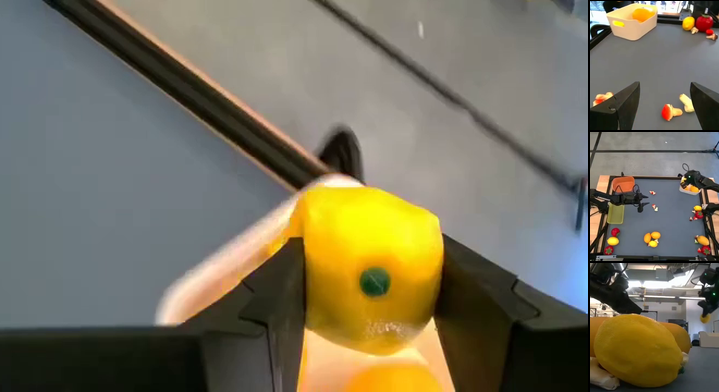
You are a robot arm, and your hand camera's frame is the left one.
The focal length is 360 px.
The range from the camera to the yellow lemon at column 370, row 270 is 8.5 cm.
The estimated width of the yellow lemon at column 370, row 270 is 3.3 cm.
